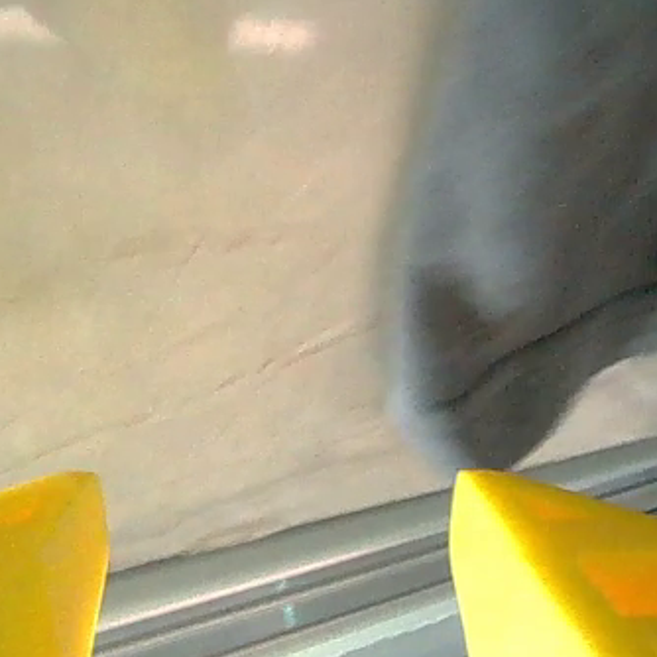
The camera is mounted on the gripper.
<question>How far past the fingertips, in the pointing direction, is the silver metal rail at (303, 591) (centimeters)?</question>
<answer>Around 8.2 centimeters to go.</answer>
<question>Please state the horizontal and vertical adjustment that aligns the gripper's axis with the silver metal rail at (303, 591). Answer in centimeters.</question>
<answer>Go 0.8 centimeters to the right and 11.9 centimeters down.</answer>
